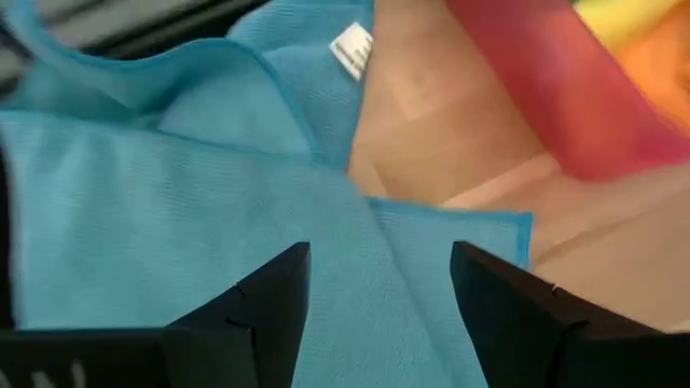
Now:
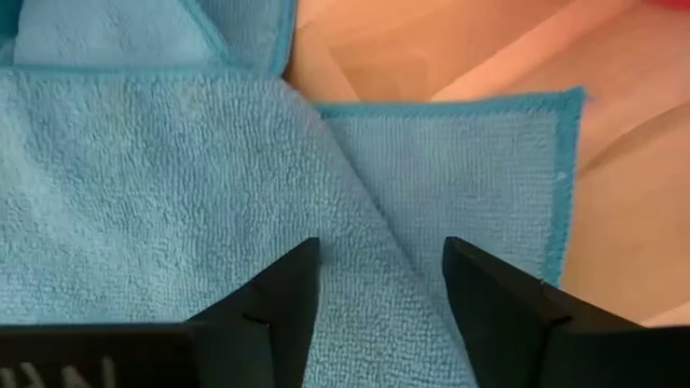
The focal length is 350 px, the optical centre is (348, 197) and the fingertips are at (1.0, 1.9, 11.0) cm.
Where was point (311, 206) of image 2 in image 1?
[356, 263]
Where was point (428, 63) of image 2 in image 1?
[437, 182]
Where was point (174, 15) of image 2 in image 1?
[286, 123]
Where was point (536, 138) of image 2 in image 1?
[505, 239]
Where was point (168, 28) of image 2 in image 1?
[277, 130]
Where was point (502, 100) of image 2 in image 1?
[485, 213]
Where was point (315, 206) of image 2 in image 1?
[359, 263]
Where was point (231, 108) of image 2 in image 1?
[311, 187]
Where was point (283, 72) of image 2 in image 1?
[345, 170]
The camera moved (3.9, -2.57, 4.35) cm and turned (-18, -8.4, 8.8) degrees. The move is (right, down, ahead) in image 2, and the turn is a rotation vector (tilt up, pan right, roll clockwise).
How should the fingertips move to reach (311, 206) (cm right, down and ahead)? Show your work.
Same point in image 1: (356, 263)
Lens distortion: small
With the camera's turn undone = (356, 263) rotated by (18, 8.4, -8.8) degrees = (409, 146)
Disparity in x = 409 - 311 = 98 px
Pixels from centre = 409 - 348 = 61 px
Depth = (focal length × move right - pixels from centre × move ahead) / disparity = (350 × 3.9 - 61 × 4.35) / 98 = (1365 - 265.35) / 98 = 1099.65 / 98 = 11.2 cm
Right of the camera = (x - centre x) × depth / focal length = (311 - 348) × 11.2 / 350 = -1.2 cm
Down from the camera = (y - centre y) × depth / focal length = (206 - 197) × 11.2 / 350 = 0.3 cm
Offset = (right, down, depth) - fingertips = (-1.2, 0.3, 11.2) - (1.0, 1.9, 11.0) = (-2.2, -1.6, 0.2) cm
Between the fingers? maybe
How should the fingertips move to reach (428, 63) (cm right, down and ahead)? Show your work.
Same point in image 1: (437, 182)
Lens distortion: small
With the camera's turn undone = (437, 182) rotated by (18, 8.4, -8.8) degrees = (490, 43)
Disparity in x = 490 - 428 = 62 px
Pixels from centre = 490 - 348 = 142 px
Depth = (focal length × move right - pixels from centre × move ahead) / disparity = (350 × 3.9 - 142 × 4.35) / 62 = (1365 - 617.7) / 62 = 747.3 / 62 = 12.1 cm
Right of the camera = (x - centre x) × depth / focal length = (428 - 348) × 12.1 / 350 = 2.8 cm
Down from the camera = (y - centre y) × depth / focal length = (63 - 197) × 12.1 / 350 = -4.6 cm
Offset = (right, down, depth) - fingertips = (2.8, -4.6, 12.1) - (1.0, 1.9, 11.0) = (1.8, -6.5, 1.1) cm
Between the fingers? no
